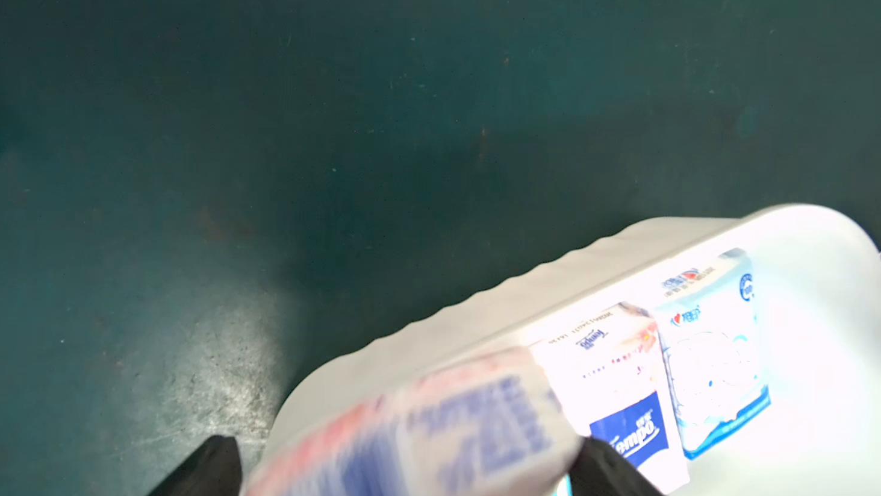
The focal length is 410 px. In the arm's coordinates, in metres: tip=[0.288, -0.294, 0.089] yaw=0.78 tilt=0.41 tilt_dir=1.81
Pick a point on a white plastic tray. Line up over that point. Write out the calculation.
White plastic tray: at (795, 494)
Spot straight below the gripper: (407, 463)
Gap right in the picture ≈ 0.179 m
Gap up in the picture ≈ -0.064 m
Picture right, in the arm's axes = (cos(yaw), sin(yaw)) = (cos(0.78), sin(0.78)) = (0.711, 0.703)
Picture up, in the arm's axes = (-sin(yaw), cos(yaw)) = (-0.703, 0.711)
Move = gap right × picture right + gap up × picture up = 0.179 × (0.711, 0.703) + (-0.064) × (-0.703, 0.711) = (0.172, 0.080) m
Target = tip + move = (0.288, -0.294) + (0.172, 0.080) = (0.460, -0.214) m
Length of the move = √(0.172² + 0.080²) = 0.190 m
Already lined up (within 0.02 m)? 0.190 ≥ 0.02, so no
